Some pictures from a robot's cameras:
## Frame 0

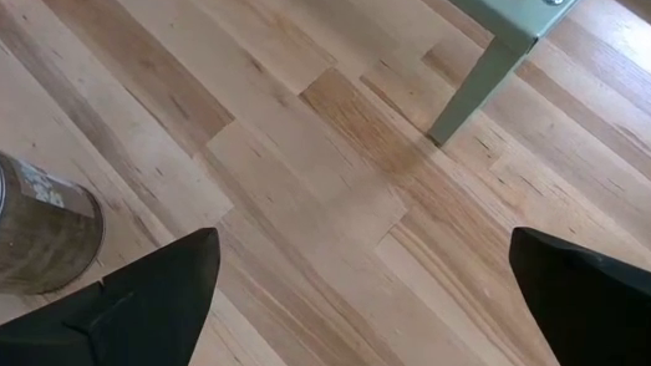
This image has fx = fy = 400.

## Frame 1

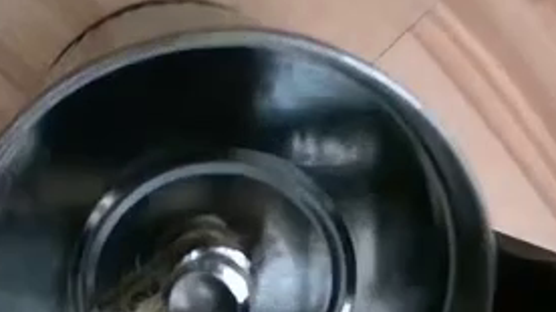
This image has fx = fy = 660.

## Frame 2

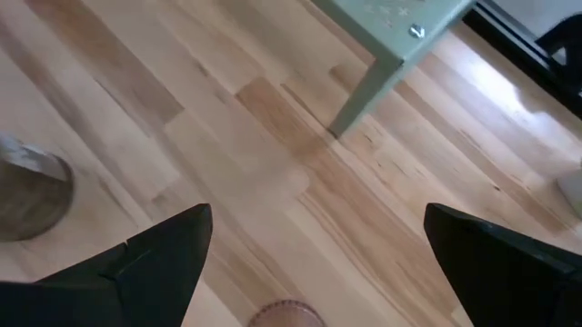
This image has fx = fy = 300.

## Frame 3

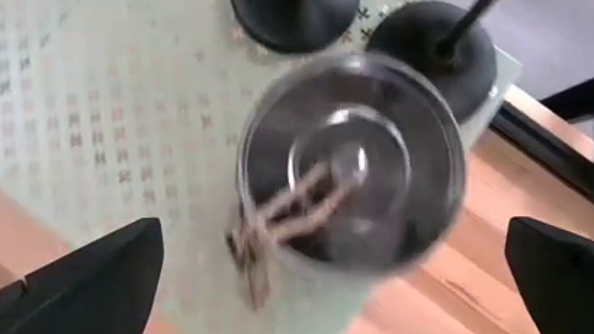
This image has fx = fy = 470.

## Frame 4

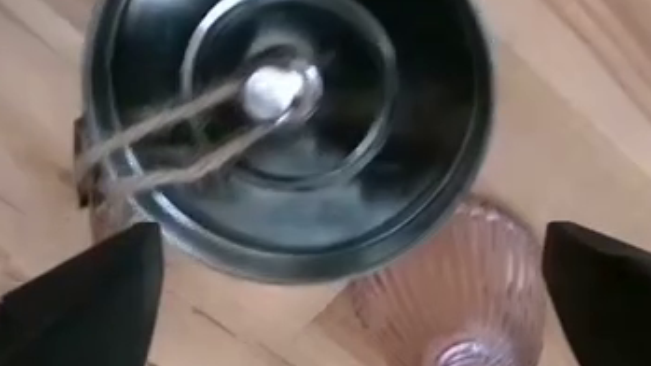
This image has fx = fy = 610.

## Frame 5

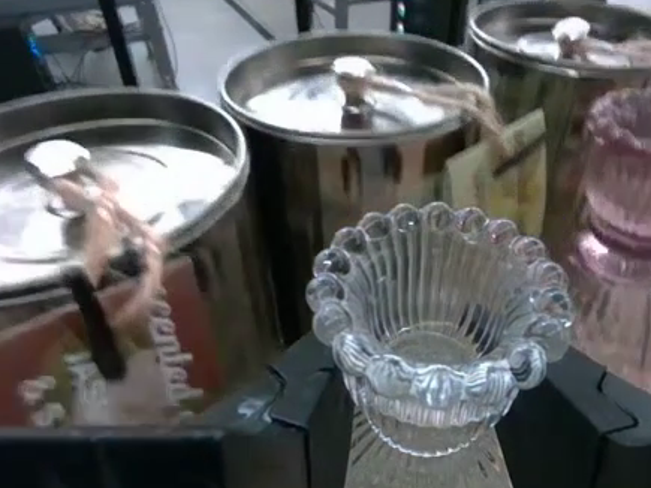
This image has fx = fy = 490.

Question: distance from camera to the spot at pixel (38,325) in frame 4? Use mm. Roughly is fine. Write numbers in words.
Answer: Sixty-seven millimetres.

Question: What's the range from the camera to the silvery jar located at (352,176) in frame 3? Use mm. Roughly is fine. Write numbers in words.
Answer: One hundred fifty-four millimetres.

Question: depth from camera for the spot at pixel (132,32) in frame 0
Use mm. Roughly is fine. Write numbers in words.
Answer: Three hundred twenty-four millimetres.

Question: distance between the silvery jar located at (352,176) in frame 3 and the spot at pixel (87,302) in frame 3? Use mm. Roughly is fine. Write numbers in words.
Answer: Ninety-six millimetres.

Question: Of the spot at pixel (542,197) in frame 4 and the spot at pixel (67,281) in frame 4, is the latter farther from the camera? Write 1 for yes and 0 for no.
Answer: 0

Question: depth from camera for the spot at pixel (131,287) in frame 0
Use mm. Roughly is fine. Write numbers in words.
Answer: Seventy-two millimetres.

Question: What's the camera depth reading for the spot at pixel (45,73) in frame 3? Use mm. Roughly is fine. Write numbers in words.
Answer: Two hundred forty-six millimetres.

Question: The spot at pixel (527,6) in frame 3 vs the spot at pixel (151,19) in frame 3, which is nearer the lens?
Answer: The spot at pixel (151,19) in frame 3.

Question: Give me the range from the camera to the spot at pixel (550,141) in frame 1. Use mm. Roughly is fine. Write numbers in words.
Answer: One hundred ninety-eight millimetres.

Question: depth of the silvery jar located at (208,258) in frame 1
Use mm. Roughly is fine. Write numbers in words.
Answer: Eighty-six millimetres.

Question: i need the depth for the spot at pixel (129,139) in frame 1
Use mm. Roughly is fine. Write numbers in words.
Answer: Eighty-six millimetres.

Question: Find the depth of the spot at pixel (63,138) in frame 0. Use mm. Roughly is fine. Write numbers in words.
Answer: Two hundred ninety-nine millimetres.

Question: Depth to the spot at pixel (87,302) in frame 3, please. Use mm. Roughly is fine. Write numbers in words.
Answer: Seventy-five millimetres.

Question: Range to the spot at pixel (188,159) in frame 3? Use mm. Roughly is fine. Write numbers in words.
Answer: Two hundred forty-three millimetres.

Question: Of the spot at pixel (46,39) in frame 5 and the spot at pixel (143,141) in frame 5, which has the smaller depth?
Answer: The spot at pixel (143,141) in frame 5.

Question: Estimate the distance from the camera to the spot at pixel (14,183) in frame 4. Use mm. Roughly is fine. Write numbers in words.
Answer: Two hundred nineteen millimetres.

